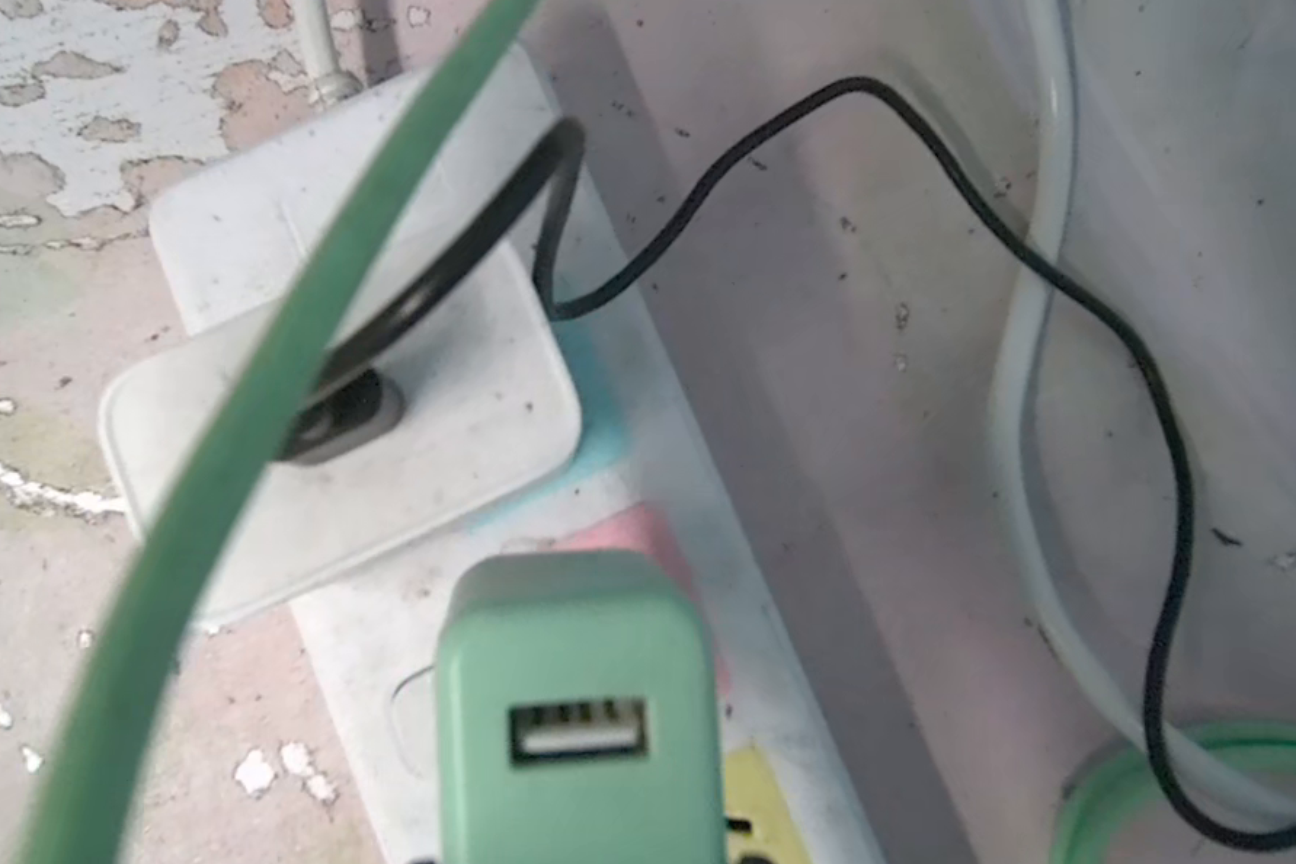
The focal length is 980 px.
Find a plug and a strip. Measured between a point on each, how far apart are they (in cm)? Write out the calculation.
Plug: pixel (568, 736), depth ~ 8.7 cm
Strip: pixel (818, 751), depth ~ 16.8 cm
Gap across the image ~ 5.3 cm
Depth gap = 16.8 - 8.7 = 8.1 cm
Straight-line distance = sqrt(gap across the image**2 + depth gap**2) = sqrt(5.3**2 + 8.1**2) = 9.7 cm
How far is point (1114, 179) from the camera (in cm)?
20.9
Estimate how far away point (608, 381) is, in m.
0.175
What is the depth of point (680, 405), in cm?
17.5
